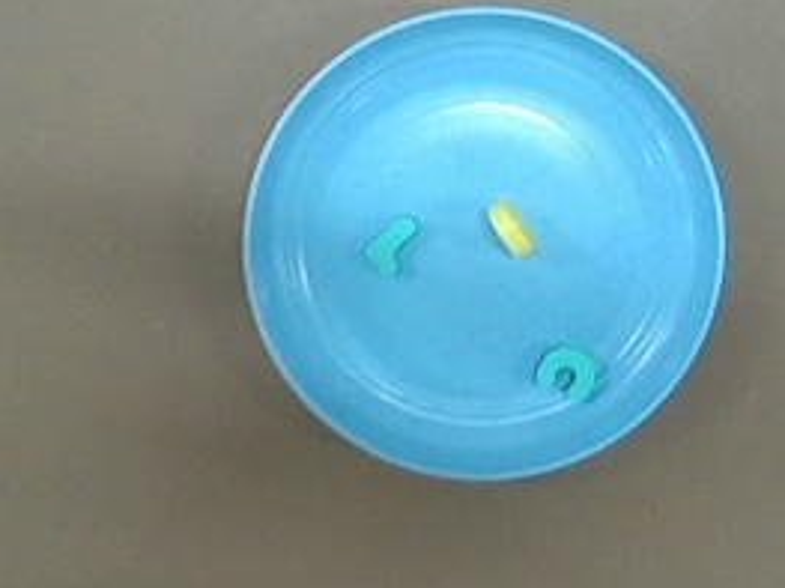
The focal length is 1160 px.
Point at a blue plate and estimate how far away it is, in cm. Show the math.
Position in the image: (470, 356)
Edge pixels: (317, 76), (650, 410)
Apparent size = √((650 - 317)² + (410 - 76)²) = 472 px
Physical size ≈ 19.7 cm
Depth = focal length · physical size / apparent size = 1160 · 19.7 / 472 = 48.4 cm
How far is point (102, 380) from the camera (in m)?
0.518
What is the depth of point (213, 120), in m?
0.491
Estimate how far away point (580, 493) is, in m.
0.520
